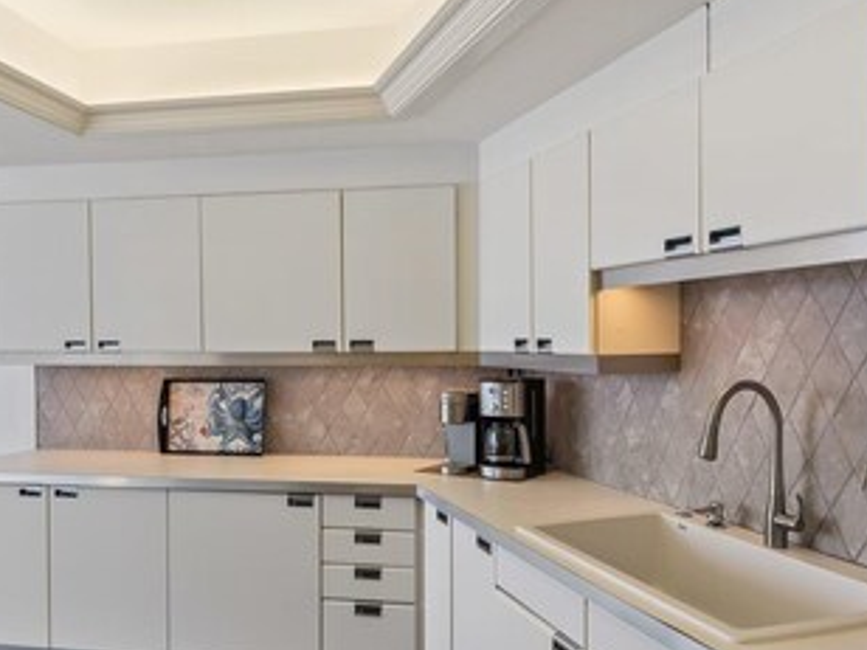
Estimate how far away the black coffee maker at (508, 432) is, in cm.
319.4
